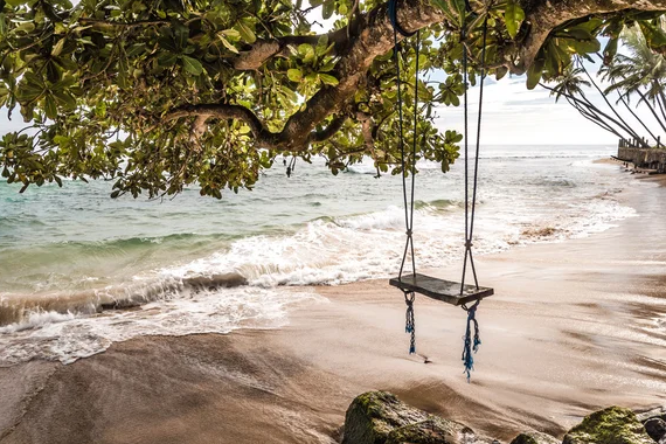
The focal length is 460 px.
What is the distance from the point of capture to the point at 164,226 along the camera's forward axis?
12.9 meters

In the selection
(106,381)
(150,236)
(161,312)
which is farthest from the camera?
(150,236)

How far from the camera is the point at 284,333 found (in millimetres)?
5101

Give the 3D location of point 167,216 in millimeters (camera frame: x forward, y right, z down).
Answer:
(14234, -5149, -163)

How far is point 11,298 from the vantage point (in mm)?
6926

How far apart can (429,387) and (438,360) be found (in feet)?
1.88

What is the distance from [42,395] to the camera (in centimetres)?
391

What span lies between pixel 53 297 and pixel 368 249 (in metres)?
5.84

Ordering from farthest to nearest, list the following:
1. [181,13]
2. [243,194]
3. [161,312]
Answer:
[243,194], [161,312], [181,13]

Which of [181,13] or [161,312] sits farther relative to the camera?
[161,312]

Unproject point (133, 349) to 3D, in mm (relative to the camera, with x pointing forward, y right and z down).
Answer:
(4843, -2115, 1359)

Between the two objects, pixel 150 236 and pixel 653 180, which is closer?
pixel 150 236

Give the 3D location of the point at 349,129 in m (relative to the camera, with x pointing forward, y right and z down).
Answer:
(4.21, 0.16, -0.86)

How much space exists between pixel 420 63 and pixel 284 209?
12.7 m

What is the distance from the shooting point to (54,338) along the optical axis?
17.8 feet

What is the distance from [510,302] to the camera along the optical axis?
18.3ft

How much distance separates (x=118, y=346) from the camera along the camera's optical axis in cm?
499

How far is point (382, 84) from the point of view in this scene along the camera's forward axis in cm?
281

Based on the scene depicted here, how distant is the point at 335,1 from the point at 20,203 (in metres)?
19.3

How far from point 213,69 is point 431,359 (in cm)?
310

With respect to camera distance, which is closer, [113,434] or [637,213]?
[113,434]

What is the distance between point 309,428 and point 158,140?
2.41 meters

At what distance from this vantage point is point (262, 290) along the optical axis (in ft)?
23.6
